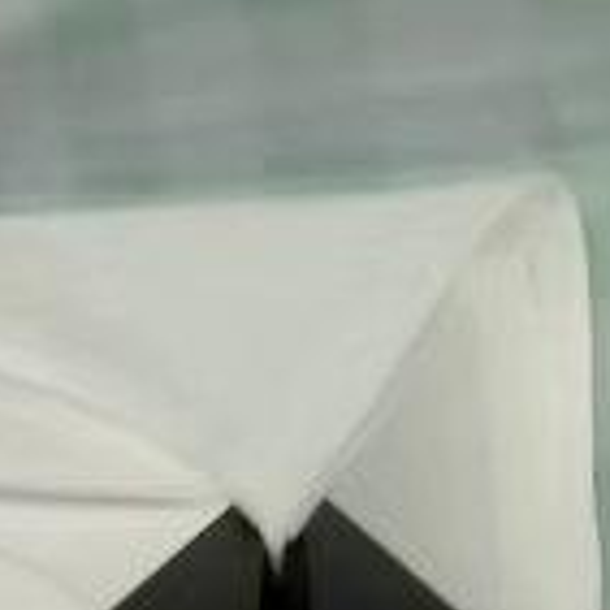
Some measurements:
Seen from the camera, of pixel column 105, row 49 and pixel column 495, row 28 the further one is pixel column 105, row 49.
Seen from the camera, of pixel column 547, row 188 and pixel column 240, row 75 the further one is pixel column 240, row 75.
Seen from the camera, of pixel column 296, row 183 and pixel column 473, row 88 the further one is pixel column 296, row 183.
The distance from the camera to pixel column 309, row 136 is 0.261 m.
